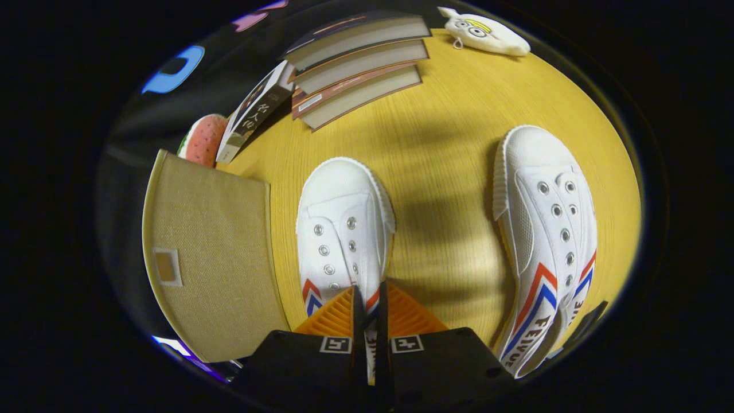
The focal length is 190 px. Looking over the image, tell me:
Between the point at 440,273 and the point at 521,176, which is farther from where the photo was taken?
the point at 440,273

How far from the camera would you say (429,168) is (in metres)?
0.166

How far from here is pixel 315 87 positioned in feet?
0.606

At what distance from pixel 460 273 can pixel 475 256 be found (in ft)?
0.067

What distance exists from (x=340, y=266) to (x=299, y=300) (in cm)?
12.0

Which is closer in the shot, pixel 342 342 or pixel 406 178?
pixel 342 342

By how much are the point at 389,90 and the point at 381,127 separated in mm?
71

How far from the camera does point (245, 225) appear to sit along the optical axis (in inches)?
7.91

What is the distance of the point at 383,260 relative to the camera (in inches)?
5.45

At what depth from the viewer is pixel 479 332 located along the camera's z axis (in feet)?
0.389

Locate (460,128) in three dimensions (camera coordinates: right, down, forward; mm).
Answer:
(90, -100, 158)

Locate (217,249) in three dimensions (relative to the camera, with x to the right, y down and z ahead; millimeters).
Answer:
(-171, 45, 151)

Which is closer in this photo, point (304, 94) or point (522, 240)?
point (522, 240)

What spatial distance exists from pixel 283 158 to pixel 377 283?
0.247 meters

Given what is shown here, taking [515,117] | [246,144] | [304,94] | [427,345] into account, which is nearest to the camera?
[427,345]

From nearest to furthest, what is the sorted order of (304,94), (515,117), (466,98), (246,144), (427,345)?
(427,345)
(515,117)
(466,98)
(304,94)
(246,144)

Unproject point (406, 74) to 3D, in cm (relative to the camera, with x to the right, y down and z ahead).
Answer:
(4.2, -20.1, 17.0)

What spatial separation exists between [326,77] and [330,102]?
0.044m

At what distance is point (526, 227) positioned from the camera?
0.288ft

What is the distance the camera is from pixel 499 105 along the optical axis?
141mm

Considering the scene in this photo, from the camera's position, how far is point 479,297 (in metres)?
0.129

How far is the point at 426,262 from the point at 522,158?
0.403 ft

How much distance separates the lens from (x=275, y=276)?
0.225 m
